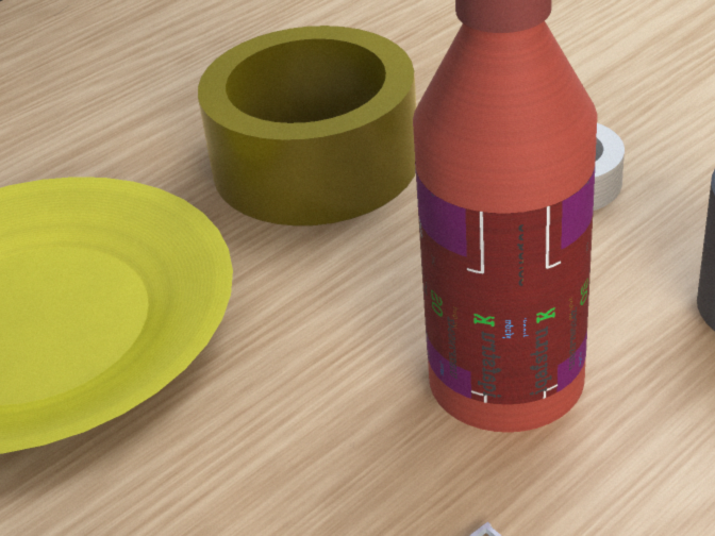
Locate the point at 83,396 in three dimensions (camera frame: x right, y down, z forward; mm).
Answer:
(-107, 50, 490)

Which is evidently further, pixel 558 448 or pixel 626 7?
pixel 626 7

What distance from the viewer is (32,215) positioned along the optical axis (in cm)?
58.5

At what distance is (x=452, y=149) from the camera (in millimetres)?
399

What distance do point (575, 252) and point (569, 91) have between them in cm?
5.9

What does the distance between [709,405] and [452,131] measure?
0.522ft

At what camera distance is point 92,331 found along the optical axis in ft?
1.735

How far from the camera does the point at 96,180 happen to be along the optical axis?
1.948 feet

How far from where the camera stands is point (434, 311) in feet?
1.487

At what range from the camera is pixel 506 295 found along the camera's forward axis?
1.401 feet

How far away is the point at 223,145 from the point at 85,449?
0.527 ft

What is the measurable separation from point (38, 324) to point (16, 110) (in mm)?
190

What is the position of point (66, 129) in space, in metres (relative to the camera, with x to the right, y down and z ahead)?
(-0.154, -0.074, 0.663)

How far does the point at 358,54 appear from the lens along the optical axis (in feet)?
2.014

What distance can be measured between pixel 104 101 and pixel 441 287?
309 millimetres

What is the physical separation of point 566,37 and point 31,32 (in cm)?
31.7

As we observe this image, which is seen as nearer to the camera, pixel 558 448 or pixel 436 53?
pixel 558 448

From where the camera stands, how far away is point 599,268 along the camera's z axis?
54.0 cm

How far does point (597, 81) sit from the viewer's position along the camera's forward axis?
65.7 cm

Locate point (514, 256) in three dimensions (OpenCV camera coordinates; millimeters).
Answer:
(52, -4, 416)
